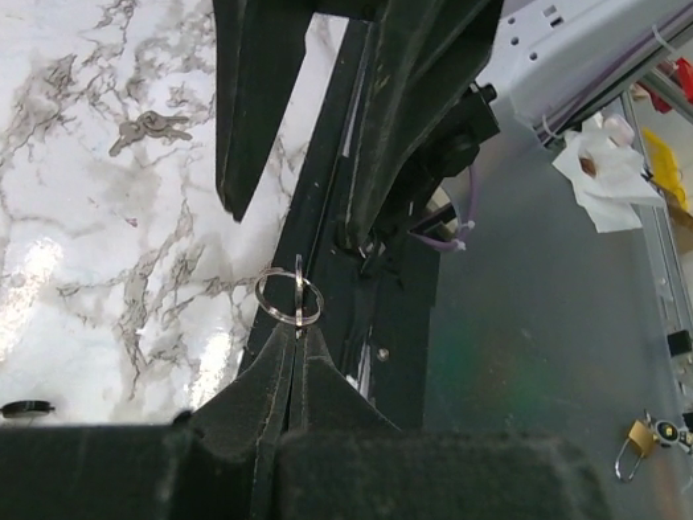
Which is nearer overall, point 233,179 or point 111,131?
point 233,179

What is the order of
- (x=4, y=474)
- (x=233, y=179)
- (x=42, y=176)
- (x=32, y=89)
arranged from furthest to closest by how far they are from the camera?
(x=32, y=89)
(x=42, y=176)
(x=233, y=179)
(x=4, y=474)

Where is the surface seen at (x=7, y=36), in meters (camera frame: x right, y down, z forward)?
(-0.255, -0.168, 0.376)

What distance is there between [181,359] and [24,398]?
0.09 m

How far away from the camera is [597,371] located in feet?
1.92

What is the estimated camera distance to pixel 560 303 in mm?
604

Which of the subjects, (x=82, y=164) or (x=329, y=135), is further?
(x=329, y=135)

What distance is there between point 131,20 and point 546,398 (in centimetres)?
52.7

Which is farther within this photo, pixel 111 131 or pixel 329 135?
pixel 329 135

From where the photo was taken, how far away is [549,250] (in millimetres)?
643

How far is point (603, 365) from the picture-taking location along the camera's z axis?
1.954 ft

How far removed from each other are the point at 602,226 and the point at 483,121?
0.43 meters

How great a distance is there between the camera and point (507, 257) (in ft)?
1.93

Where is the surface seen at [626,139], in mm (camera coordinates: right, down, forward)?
(460, -198, 876)

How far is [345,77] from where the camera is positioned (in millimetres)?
586

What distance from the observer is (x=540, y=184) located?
0.70m

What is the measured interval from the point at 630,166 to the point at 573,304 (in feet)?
0.99

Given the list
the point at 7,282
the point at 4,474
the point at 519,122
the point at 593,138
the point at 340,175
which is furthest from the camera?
the point at 593,138

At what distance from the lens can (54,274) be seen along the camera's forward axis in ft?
1.05

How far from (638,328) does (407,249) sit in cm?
37.0

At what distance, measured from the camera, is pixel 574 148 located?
766mm

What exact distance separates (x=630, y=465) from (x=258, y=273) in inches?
17.13

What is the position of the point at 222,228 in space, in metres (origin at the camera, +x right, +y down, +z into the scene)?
(-0.098, -0.025, 0.405)
